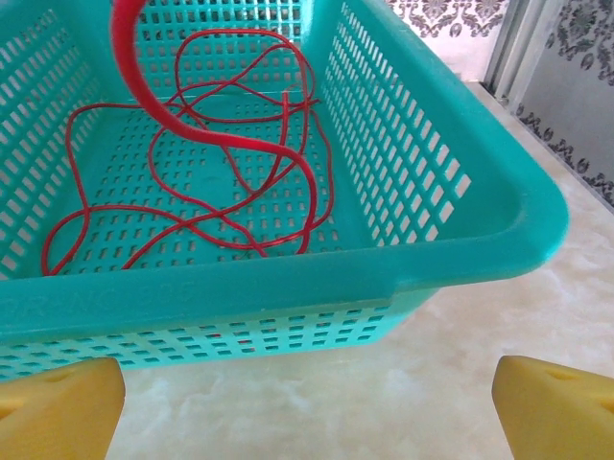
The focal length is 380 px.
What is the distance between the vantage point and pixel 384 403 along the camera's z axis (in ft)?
0.565

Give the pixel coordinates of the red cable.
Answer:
(241,144)

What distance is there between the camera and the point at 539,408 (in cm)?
7.7

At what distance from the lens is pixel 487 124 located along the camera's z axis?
0.142 m

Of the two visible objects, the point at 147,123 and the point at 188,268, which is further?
the point at 147,123

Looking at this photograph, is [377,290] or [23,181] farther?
[23,181]

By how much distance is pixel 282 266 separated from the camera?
0.093 m

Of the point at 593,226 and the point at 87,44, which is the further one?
the point at 87,44

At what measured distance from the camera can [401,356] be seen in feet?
0.620

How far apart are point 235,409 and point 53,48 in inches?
11.73

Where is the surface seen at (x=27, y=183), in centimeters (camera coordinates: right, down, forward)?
(-17.2, -3.1, 22.9)

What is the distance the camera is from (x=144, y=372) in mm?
182

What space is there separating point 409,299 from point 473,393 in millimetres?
77

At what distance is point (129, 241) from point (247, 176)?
0.095m

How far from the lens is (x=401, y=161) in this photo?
0.644 ft

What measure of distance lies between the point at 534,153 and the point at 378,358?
249 millimetres

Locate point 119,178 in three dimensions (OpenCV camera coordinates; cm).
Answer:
(-14.2, -4.2, 28.3)

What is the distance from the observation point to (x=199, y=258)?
0.228 metres
